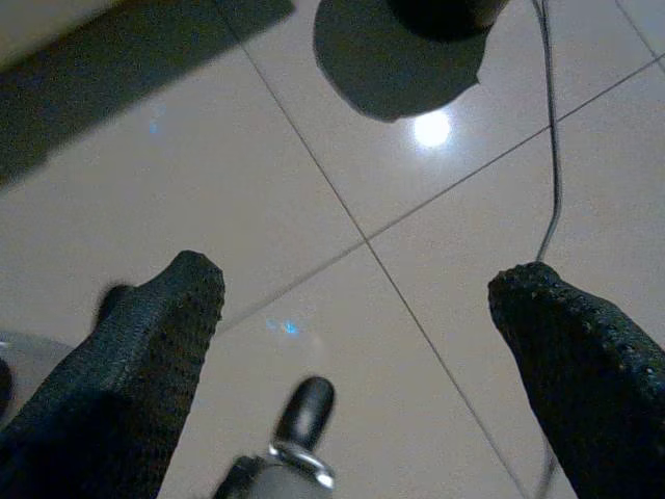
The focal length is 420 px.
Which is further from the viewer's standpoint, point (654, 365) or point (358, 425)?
point (358, 425)

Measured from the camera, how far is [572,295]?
77 millimetres

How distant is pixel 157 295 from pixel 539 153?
2.335 feet

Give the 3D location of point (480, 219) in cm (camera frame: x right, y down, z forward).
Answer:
(23.4, -3.6, 65.2)

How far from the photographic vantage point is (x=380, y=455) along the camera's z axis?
60.2cm

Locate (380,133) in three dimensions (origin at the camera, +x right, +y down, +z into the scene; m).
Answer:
(0.079, -0.173, 0.664)

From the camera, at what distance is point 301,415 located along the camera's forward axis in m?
0.57

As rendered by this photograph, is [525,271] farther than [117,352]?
Yes

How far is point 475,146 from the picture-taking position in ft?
2.19

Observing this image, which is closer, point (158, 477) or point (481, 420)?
point (158, 477)

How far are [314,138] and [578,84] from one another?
0.44 metres

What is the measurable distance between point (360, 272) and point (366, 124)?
0.773 ft

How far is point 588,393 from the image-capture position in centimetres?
6.9

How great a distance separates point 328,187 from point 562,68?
435mm

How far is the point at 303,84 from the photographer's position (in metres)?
0.67

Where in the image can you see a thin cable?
[554, 132]

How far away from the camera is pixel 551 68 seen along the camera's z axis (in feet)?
2.24

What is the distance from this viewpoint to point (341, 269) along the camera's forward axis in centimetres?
64.1
